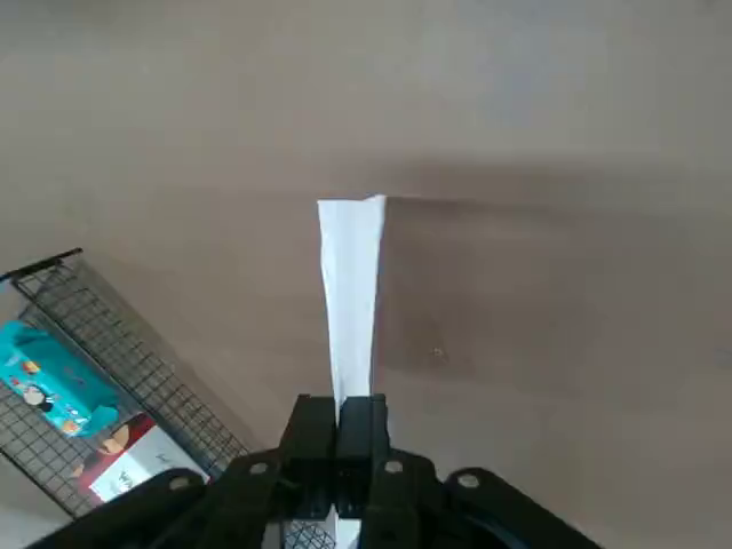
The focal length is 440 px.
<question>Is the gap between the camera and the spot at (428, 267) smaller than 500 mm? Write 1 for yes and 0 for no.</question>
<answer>1</answer>
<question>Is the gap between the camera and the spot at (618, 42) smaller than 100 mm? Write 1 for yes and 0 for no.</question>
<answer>0</answer>
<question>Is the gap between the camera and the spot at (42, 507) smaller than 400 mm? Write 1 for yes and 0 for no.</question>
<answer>0</answer>
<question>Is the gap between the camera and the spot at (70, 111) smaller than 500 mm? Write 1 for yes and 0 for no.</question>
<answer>1</answer>
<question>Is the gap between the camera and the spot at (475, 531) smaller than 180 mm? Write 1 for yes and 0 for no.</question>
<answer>1</answer>
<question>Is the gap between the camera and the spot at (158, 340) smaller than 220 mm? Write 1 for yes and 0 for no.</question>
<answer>0</answer>
